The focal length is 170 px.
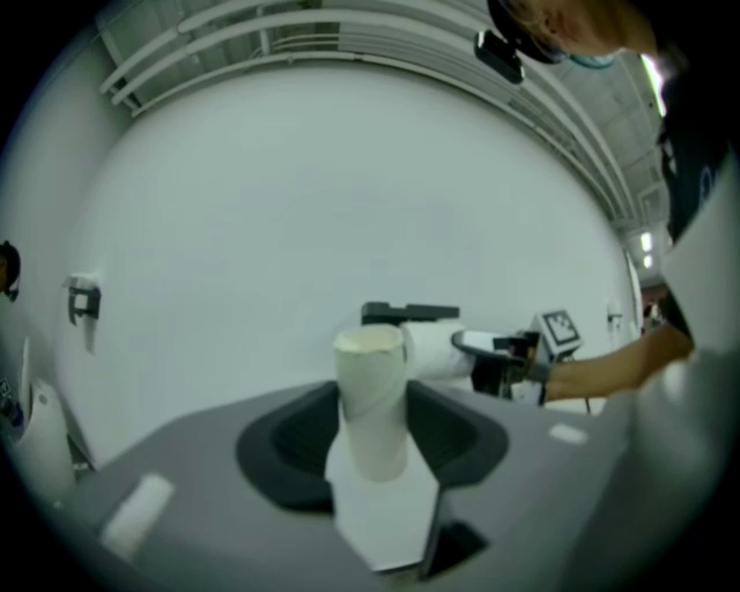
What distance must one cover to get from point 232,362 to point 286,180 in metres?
0.45

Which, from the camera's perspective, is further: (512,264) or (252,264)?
(512,264)

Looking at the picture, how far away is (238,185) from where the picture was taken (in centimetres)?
35.3

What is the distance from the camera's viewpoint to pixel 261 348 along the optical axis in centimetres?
30.8

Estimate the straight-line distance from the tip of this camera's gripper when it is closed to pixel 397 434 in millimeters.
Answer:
44

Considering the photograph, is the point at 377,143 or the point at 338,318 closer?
the point at 338,318

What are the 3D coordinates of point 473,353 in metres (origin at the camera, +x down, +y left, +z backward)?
(0.077, -0.136, -0.208)

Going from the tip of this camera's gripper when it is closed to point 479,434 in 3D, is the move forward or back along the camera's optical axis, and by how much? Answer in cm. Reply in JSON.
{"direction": "back", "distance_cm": 6.3}

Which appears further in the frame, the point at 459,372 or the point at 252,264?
the point at 252,264

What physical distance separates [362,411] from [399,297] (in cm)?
29.1

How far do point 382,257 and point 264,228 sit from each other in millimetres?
279

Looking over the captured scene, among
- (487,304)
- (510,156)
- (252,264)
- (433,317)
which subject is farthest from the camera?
(510,156)

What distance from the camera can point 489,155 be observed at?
0.55 metres

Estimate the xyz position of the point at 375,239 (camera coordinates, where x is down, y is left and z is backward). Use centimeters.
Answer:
(-12.7, -0.8, -38.5)

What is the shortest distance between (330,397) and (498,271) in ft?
1.76

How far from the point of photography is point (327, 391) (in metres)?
0.10

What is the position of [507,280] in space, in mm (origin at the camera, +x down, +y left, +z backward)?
(-45, -396, -437)

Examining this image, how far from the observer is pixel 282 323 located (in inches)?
12.77

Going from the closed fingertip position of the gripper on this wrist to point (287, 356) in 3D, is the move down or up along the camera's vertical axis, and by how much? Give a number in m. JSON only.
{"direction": "down", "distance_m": 0.068}

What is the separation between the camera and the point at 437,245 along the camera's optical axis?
1.348 feet

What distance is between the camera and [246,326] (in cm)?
30.9

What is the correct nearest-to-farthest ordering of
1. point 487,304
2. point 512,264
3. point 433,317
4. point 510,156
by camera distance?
point 433,317, point 487,304, point 512,264, point 510,156

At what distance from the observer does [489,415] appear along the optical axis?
0.06 m

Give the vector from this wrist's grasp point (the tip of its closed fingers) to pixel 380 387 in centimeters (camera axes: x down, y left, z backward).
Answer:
(0.1, 0.3, 1.5)

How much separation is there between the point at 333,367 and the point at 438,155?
710 mm

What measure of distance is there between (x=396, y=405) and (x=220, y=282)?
16.49 inches

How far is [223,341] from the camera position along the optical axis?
0.964 ft
